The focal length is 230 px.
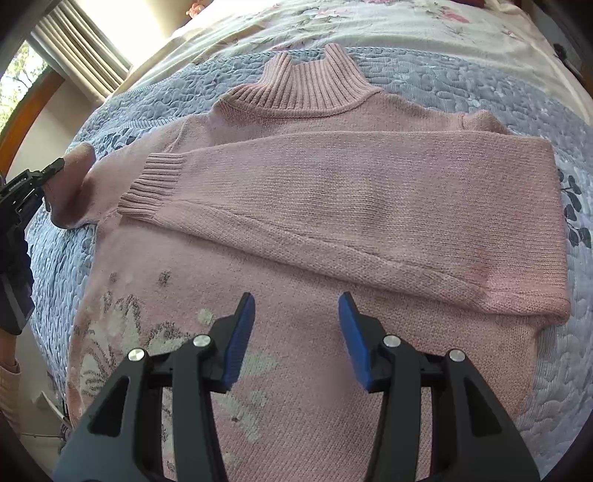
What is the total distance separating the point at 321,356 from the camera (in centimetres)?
12.6

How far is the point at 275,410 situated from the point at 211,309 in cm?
8.6

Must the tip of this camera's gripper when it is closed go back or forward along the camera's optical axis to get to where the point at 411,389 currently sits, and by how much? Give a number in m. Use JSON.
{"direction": "back", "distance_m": 0.077}

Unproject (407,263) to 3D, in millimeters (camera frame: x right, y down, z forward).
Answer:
(66, 12, 125)

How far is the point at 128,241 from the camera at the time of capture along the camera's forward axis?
202 millimetres

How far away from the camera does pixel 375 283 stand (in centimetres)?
12.9

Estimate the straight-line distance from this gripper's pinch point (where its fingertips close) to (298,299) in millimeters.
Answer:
15

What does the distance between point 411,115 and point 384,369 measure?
212 millimetres

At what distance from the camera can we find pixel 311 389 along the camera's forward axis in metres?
0.119

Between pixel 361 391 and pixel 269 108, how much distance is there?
0.876ft

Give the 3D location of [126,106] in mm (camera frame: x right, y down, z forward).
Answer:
(-450, -360, 388)

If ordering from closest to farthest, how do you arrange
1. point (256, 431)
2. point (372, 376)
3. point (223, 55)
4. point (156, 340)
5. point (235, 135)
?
point (372, 376) < point (256, 431) < point (156, 340) < point (235, 135) < point (223, 55)

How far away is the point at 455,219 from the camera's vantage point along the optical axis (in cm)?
12.2

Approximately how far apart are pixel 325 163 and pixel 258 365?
0.160 metres

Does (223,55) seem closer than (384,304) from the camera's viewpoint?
No

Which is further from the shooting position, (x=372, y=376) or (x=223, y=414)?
(x=223, y=414)

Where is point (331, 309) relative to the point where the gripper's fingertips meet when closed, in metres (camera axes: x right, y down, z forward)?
(0.020, 0.005, 0.007)

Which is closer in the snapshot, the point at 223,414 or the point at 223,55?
the point at 223,414

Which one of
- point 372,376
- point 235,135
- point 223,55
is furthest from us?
point 223,55

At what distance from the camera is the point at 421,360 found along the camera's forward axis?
0.069 m

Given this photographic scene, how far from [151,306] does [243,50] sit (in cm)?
44.4

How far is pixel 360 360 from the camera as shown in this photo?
7.7 centimetres

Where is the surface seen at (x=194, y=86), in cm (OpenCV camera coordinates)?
(-18.2, -27.6, 30.0)

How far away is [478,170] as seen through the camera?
120 mm

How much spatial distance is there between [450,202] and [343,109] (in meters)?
0.142

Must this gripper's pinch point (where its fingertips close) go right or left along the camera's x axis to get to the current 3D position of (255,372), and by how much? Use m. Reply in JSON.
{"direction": "left", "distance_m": 0.029}

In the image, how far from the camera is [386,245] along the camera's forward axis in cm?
13.8
